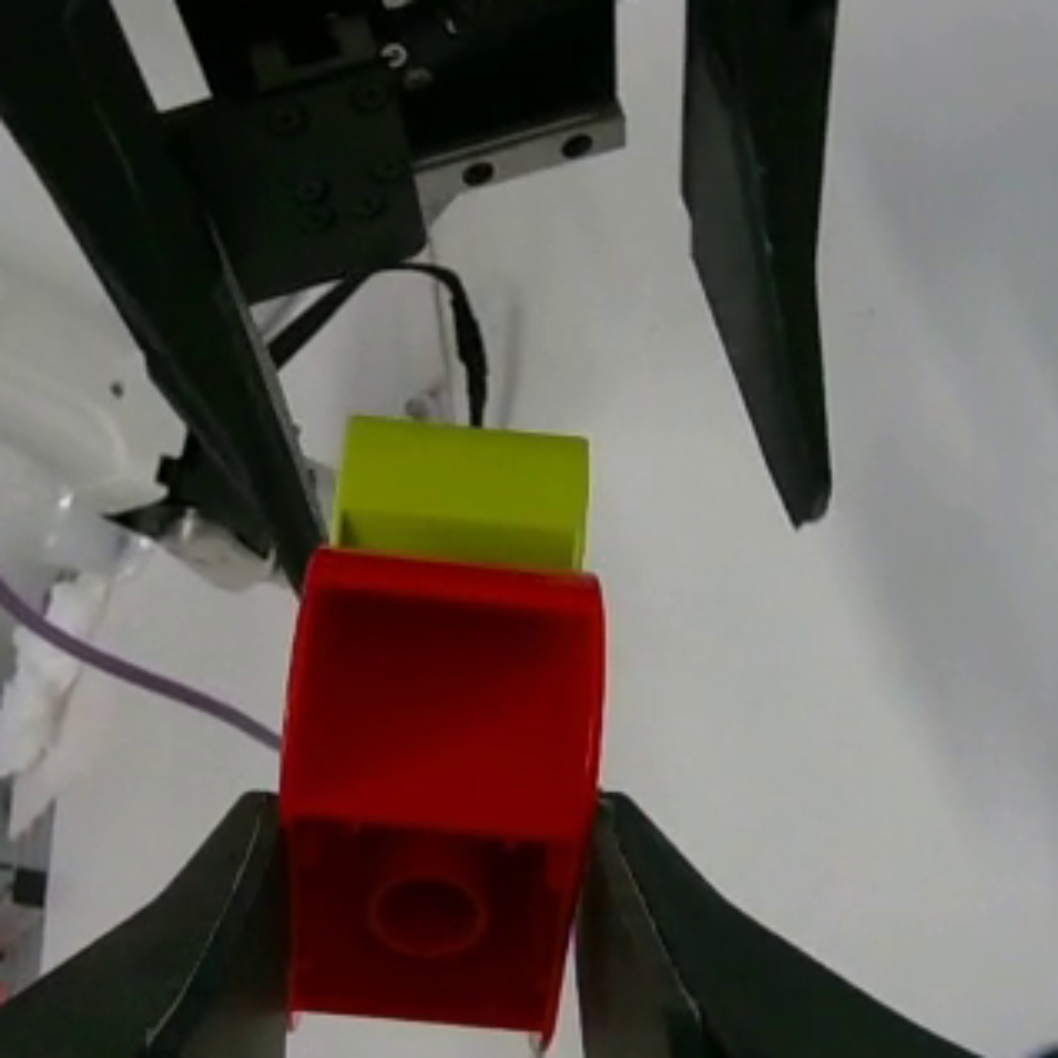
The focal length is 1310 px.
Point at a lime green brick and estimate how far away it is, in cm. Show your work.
Location: (474, 497)
Opposite edges: (341, 483), (586, 506)
Size in pixels = √((586 − 341)² + (506 − 483)²) = 246 px
True size ≈ 3.1 cm
Depth = focal length × true size / size in pixels = 1310 × 3.1 / 246 = 16.5 cm
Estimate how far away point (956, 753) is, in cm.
40.2
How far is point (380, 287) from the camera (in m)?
0.829
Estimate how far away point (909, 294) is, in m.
0.474
